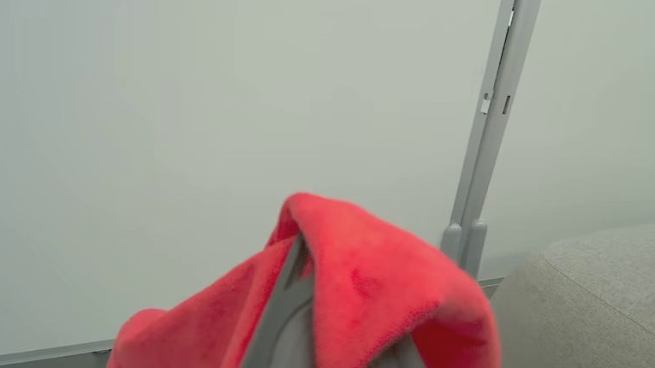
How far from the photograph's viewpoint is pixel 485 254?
92.5 cm

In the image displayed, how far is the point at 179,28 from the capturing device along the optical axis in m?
0.531

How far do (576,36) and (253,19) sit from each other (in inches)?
23.65

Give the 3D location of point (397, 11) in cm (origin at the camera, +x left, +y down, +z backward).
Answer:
(-10.5, -25.6, -63.5)

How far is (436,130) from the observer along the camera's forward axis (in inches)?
29.44

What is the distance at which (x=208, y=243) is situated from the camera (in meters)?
0.663

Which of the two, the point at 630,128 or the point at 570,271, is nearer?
the point at 570,271

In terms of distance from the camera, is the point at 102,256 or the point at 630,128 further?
the point at 630,128

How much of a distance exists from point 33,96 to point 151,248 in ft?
0.852

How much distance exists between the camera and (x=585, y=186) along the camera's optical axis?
37.63 inches

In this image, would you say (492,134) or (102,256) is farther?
(492,134)

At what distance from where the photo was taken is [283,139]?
64.5 centimetres

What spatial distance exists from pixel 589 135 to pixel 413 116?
1.459ft

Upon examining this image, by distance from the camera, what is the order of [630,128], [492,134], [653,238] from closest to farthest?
1. [653,238]
2. [492,134]
3. [630,128]

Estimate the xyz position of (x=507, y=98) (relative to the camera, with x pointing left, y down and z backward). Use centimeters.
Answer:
(-33.0, -15.6, -77.9)

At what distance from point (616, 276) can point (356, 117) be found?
41.5cm

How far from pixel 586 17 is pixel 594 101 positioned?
17.8cm

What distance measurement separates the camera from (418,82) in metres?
0.697

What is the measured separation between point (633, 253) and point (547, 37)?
1.344 feet

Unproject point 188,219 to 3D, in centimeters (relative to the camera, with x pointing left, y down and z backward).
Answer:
(21.1, 5.4, -63.6)

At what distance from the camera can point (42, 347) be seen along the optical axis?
2.053ft

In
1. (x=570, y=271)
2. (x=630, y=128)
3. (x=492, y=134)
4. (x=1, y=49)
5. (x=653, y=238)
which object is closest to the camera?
(x=1, y=49)

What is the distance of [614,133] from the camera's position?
920 mm
